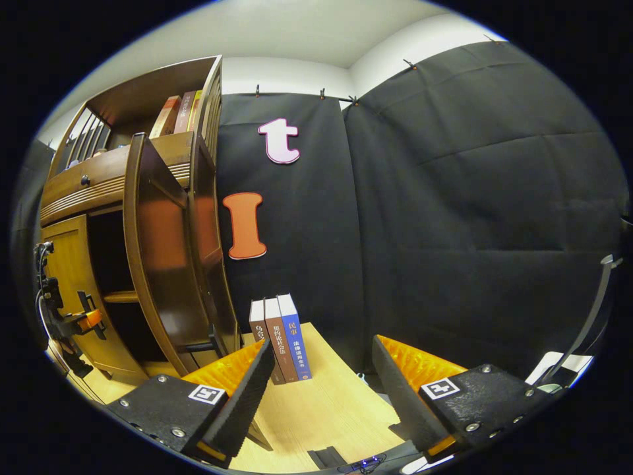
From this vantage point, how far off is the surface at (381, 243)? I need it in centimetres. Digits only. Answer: 98.3
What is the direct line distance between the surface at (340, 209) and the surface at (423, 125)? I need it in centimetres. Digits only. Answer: 62.8
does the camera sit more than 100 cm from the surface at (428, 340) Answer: no
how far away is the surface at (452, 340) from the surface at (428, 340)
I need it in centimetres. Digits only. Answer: 12.6
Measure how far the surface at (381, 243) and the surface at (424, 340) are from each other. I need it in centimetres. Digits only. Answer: 55.4
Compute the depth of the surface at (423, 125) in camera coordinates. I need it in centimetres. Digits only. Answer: 66.9
